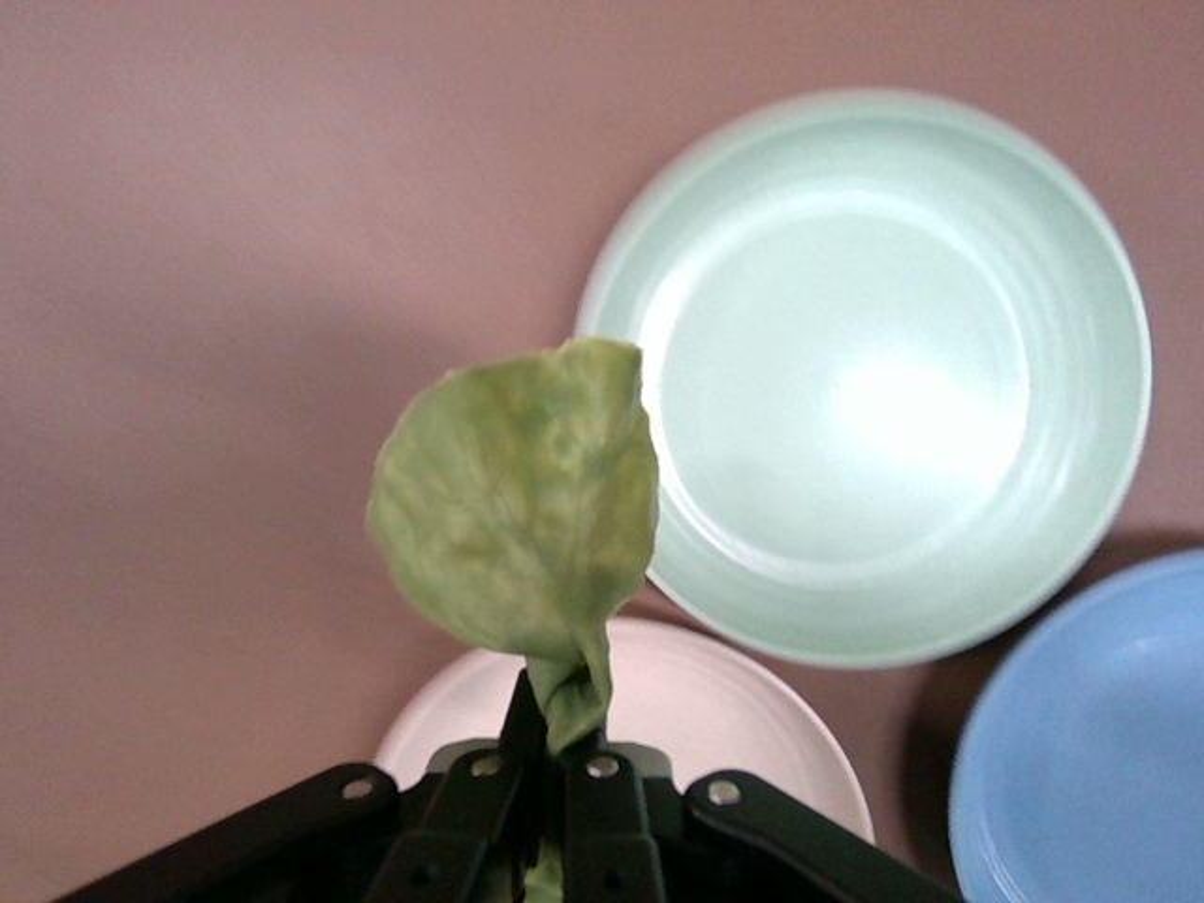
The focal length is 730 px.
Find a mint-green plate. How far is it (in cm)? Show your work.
Location: (866, 365)
Edge pixels: (795, 102), (959, 650)
Size in pixels = √((959 - 795)² + (650 - 102)²) = 572 px
True size ≈ 20.2 cm
Depth = focal length · true size / size in pixels = 730 · 20.2 / 572 = 25.8 cm
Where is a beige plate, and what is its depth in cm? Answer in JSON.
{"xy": [715, 706], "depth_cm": 28.5}
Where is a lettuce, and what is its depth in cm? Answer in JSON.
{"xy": [516, 516], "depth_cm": 13.2}
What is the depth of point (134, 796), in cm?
31.7
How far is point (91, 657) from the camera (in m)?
0.31
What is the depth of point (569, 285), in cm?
28.2
